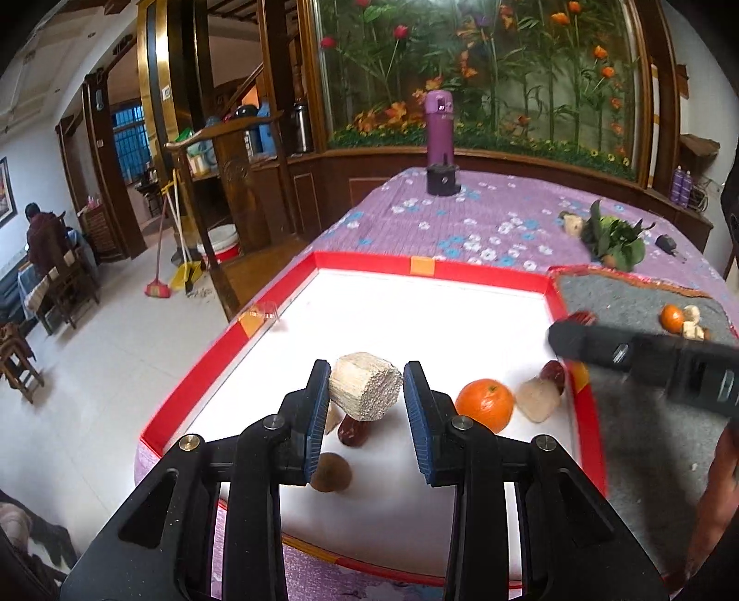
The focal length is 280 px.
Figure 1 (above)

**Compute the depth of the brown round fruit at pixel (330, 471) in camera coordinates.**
In this image, the depth of the brown round fruit at pixel (330, 471) is roughly 12.9cm.

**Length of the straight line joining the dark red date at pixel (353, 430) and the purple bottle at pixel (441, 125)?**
The purple bottle at pixel (441, 125) lies at a distance from the dark red date at pixel (353, 430) of about 61.5cm.

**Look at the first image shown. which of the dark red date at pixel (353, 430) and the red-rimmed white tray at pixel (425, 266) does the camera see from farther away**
Seen from the camera, of the dark red date at pixel (353, 430) and the red-rimmed white tray at pixel (425, 266) the further one is the red-rimmed white tray.

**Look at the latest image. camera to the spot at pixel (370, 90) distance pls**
The camera is separated from the spot at pixel (370, 90) by 115.7cm.

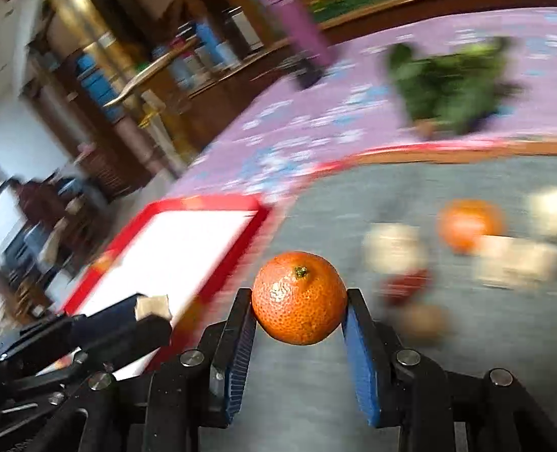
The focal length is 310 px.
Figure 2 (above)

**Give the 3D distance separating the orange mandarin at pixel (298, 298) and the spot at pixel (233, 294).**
As the crow flies, the orange mandarin at pixel (298, 298) to the spot at pixel (233, 294) is 16.0cm.

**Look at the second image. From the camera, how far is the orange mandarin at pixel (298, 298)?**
Along the camera's viewing axis, the orange mandarin at pixel (298, 298) is 9.9cm out.

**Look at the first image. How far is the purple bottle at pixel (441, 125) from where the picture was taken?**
From where the picture was taken, the purple bottle at pixel (441, 125) is about 51.9cm away.

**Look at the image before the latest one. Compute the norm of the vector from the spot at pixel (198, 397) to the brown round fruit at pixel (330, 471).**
The segment joining the spot at pixel (198, 397) and the brown round fruit at pixel (330, 471) has a length of 11.0cm.

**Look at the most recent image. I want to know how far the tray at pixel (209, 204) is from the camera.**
The picture puts the tray at pixel (209, 204) at a depth of 37.0cm.

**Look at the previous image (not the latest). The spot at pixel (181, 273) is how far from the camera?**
Judging by eye, the spot at pixel (181, 273) is 190.0cm from the camera.

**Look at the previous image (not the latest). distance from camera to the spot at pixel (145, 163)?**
Along the camera's viewing axis, the spot at pixel (145, 163) is 320.2cm out.

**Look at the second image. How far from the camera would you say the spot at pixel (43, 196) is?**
The camera is separated from the spot at pixel (43, 196) by 239.8cm.

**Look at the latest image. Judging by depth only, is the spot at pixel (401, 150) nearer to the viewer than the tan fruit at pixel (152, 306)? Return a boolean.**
false

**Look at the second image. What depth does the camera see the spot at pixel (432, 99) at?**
Judging by eye, the spot at pixel (432, 99) is 25.0cm from the camera.

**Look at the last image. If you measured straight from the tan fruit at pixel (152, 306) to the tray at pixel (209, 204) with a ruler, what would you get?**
The 3D distance between the tan fruit at pixel (152, 306) and the tray at pixel (209, 204) comes to 22.3cm.

